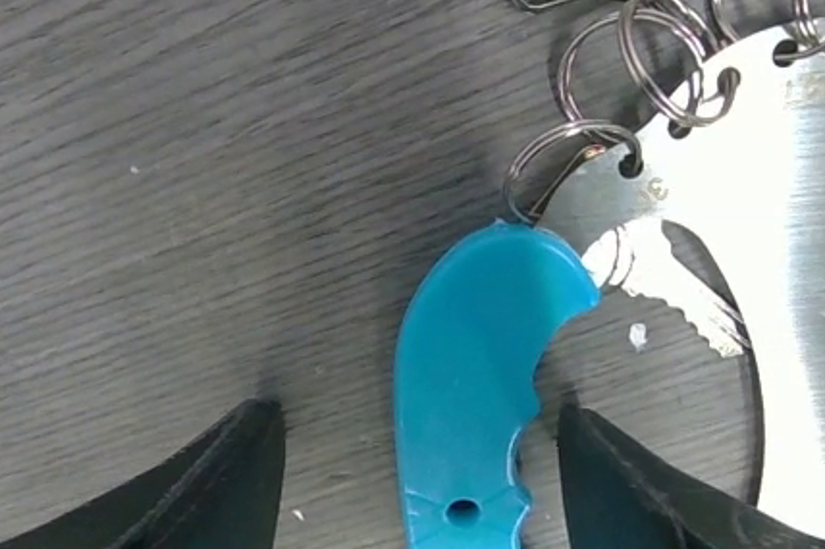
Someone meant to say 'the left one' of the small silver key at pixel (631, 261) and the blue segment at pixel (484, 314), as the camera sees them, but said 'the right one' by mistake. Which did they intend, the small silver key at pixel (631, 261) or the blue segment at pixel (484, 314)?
the blue segment
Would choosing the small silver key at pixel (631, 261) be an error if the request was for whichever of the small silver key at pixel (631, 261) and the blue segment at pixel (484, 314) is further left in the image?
yes
